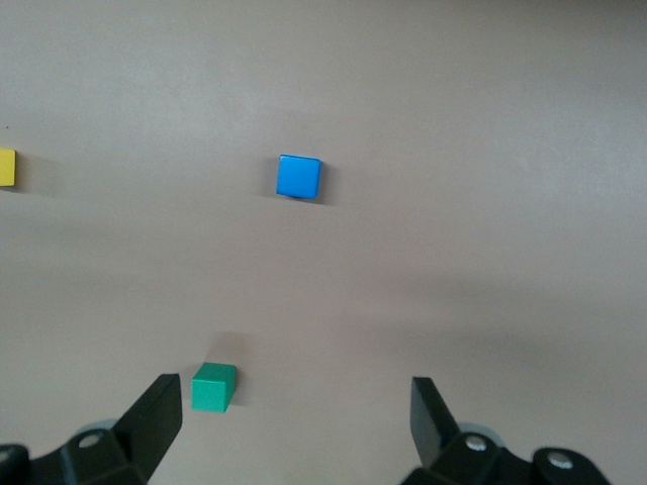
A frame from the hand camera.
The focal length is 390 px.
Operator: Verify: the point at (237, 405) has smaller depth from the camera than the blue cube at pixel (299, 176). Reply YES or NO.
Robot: NO
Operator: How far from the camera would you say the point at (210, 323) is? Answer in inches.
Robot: Roughly 22.7 in from the viewpoint.
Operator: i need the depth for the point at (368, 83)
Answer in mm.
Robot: It's 509 mm away.
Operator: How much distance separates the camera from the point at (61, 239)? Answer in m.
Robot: It's about 0.561 m away.
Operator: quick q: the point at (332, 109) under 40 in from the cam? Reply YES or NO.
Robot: YES
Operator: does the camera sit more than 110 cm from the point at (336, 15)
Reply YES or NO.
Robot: NO
